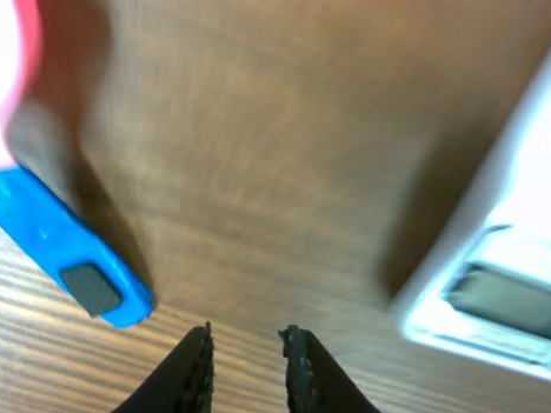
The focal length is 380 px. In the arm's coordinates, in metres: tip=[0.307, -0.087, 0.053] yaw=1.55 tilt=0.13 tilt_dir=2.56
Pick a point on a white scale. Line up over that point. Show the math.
White scale: at (516, 299)
Spot straight below the gripper: (242, 241)
Error right in the picture ≈ 0.109 m
Error up in the picture ≈ -0.021 m
Picture right, in the arm's axes = (cos(yaw), sin(yaw)) = (cos(1.55), sin(1.55)) = (0.021, 1.000)
Picture up, in the arm's axes = (-sin(yaw), cos(yaw)) = (-1.000, 0.021)
Move = error right × picture right + error up × picture up = 0.109 × (0.021, 1.000) + (-0.021) × (-1.000, 0.021) = (0.023, 0.109) m
New position = tip + move = (0.307, -0.087) + (0.023, 0.109) = (0.330, 0.022) m
Distance to move = √(0.023² + 0.109²) = 0.111 m
Lined up before the move (within 0.02 m)? 0.111 ≥ 0.02, so no
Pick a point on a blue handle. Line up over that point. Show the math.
Blue handle: at (62, 246)
Spot straight below the gripper: (242, 241)
Error right in the picture ≈ -0.064 m
Error up in the picture ≈ 0.007 m
Picture right, in the arm's axes = (cos(yaw), sin(yaw)) = (cos(1.55), sin(1.55)) = (0.021, 1.000)
Picture up, in the arm's axes = (-sin(yaw), cos(yaw)) = (-1.000, 0.021)
Move = error right × picture right + error up × picture up = -0.064 × (0.021, 1.000) + 0.007 × (-1.000, 0.021) = (-0.008, -0.064) m
New position = tip + move = (0.307, -0.087) + (-0.008, -0.064) = (0.299, -0.151) m
Distance to move = √((-0.008)² + (-0.064)²) = 0.064 m
Lined up before the move (within 0.02 m)? 0.064 ≥ 0.02, so no
